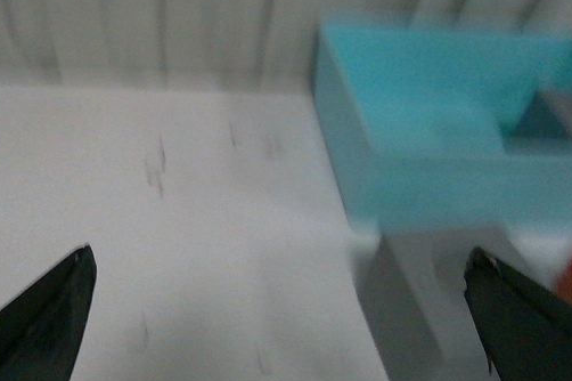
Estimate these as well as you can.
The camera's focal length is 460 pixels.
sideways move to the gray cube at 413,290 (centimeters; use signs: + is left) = -10
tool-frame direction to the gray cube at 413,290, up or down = down
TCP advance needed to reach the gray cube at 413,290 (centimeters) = 12
